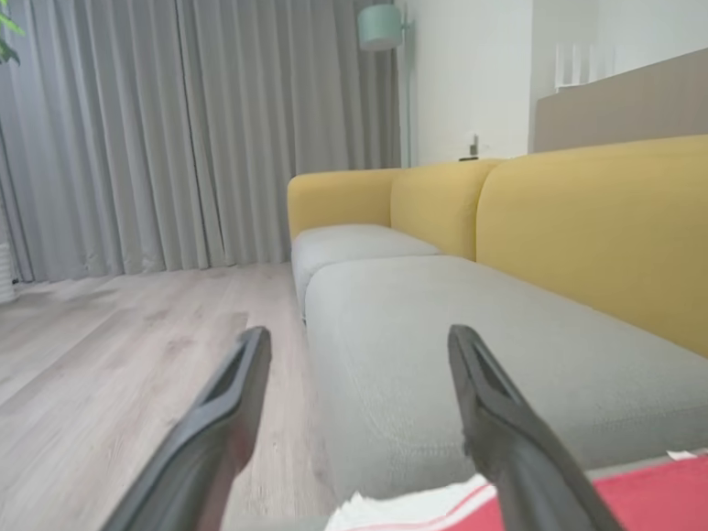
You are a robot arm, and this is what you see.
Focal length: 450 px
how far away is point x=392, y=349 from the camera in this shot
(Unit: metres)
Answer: about 0.713 metres
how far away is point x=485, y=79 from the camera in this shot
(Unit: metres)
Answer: about 2.126 metres
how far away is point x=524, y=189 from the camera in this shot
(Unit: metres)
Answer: about 1.274 metres
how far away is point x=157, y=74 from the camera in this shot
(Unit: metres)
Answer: about 3.300 metres
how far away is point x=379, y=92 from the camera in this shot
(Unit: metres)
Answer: about 3.608 metres
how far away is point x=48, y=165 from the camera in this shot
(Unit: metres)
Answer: about 3.254 metres
